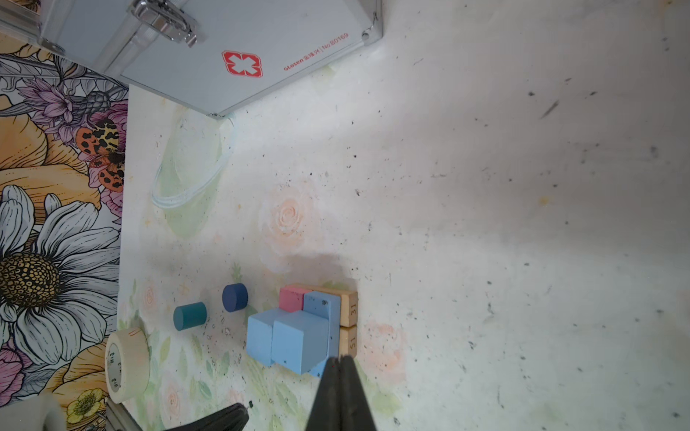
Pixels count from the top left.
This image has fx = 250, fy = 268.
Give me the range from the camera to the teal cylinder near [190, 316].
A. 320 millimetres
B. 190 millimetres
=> A. 320 millimetres
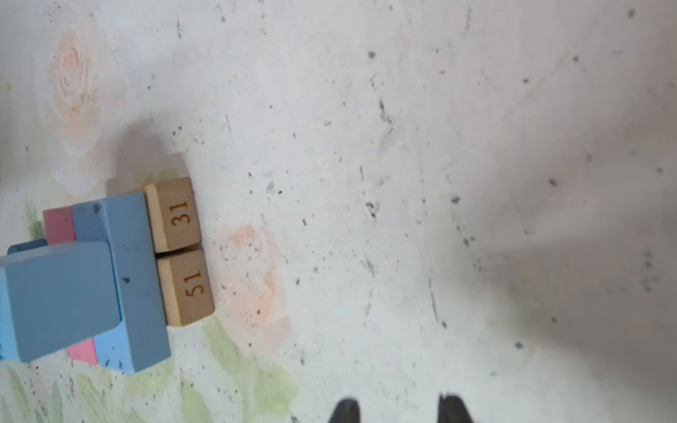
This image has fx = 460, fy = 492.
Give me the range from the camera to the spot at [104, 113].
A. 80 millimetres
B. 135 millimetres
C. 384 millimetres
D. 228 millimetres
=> D. 228 millimetres
